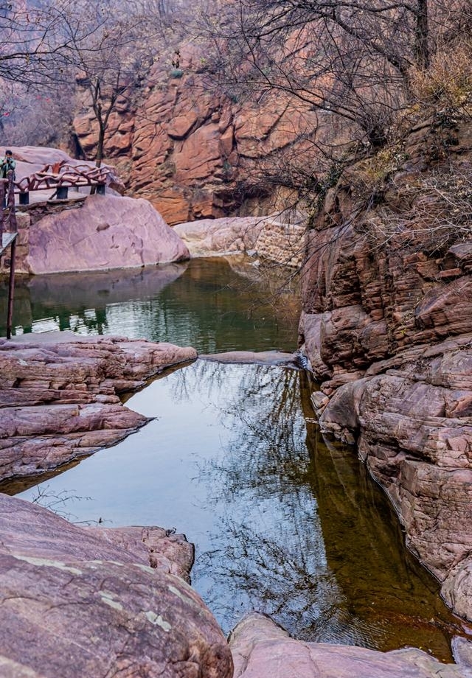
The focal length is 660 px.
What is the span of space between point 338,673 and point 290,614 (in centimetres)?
172

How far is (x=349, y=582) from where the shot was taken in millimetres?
5676

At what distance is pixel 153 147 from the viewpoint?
33500 millimetres

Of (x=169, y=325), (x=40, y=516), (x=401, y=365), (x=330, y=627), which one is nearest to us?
(x=40, y=516)

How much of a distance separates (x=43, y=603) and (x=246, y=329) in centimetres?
1384

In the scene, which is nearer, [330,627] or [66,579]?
[66,579]

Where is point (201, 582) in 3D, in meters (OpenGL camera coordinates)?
(-0.30, -2.13, -5.77)

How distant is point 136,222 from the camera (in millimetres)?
26750

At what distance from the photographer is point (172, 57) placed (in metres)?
35.0

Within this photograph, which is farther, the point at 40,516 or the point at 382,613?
the point at 382,613

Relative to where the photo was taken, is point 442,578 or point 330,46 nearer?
point 442,578

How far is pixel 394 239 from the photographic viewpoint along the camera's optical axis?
8031 mm

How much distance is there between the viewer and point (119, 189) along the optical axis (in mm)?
30359

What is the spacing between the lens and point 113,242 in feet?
85.4

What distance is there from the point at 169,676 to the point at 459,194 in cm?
599

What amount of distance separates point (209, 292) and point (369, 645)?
1603 centimetres

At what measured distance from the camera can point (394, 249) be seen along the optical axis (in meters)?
8.08

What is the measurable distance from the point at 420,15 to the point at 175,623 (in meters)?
9.98

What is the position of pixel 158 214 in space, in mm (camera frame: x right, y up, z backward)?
(-3268, 5250, -27781)

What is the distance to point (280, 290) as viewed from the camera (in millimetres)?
9555

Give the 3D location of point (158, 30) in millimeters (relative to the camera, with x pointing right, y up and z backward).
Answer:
(-3977, 15778, -33812)

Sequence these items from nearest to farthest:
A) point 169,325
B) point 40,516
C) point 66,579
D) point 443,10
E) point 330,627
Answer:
1. point 66,579
2. point 40,516
3. point 330,627
4. point 443,10
5. point 169,325

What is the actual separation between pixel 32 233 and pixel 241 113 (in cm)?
1253
